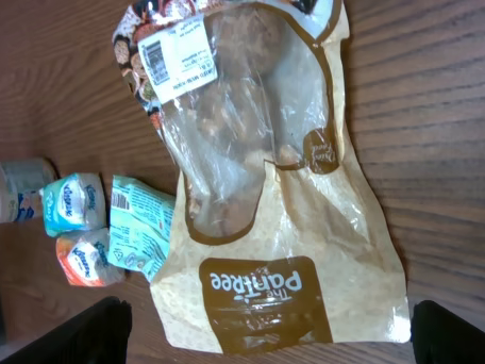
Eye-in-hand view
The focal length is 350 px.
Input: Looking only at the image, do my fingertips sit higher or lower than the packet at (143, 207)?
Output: lower
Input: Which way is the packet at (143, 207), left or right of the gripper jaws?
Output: left
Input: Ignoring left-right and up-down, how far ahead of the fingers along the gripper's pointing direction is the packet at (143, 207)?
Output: ~16.1 centimetres
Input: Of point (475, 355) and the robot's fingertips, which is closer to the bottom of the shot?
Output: point (475, 355)
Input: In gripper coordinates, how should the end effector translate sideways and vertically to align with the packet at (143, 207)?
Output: left by 10.4 centimetres, down by 5.0 centimetres
